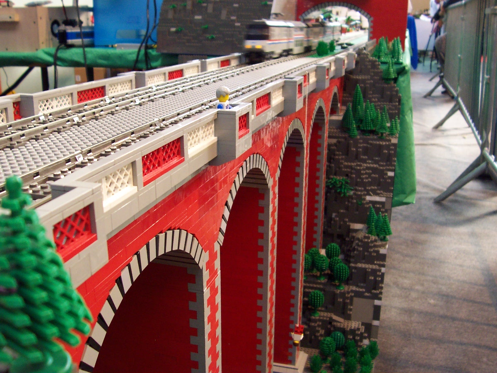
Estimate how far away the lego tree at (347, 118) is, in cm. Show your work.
Opposite edges: (351, 104), (342, 127)
True size ~ 6.2 cm
Apparent size = sqrt((351 - 342)**2 + (127 - 104)**2) = 25 px
Focal length ~ 530 px
Depth = focal length * true size / apparent size = 530 * 6.2 / 25 = 131.4 cm
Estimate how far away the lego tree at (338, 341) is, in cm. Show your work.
Opposite edges: (334, 331), (342, 348)
True size ~ 4.1 cm
Apparent size = sqrt((342 - 334)**2 + (348 - 331)**2) = 19 px
Depth = focal length * true size / apparent size = 530 * 4.1 / 19 = 114.4 cm
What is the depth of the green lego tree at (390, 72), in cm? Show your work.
Opposite edges: (391, 59), (391, 82)
True size ~ 6.1 cm
Apparent size = 82 - 59 = 23 px
Depth = focal length * true size / apparent size = 530 * 6.1 / 23 = 140.6 cm
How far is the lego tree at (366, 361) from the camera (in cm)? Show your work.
Opposite edges: (368, 354), (368, 371)
True size ~ 3.6 cm
Apparent size = 371 - 354 = 17 px
Depth = focal length * true size / apparent size = 530 * 3.6 / 17 = 112.2 cm
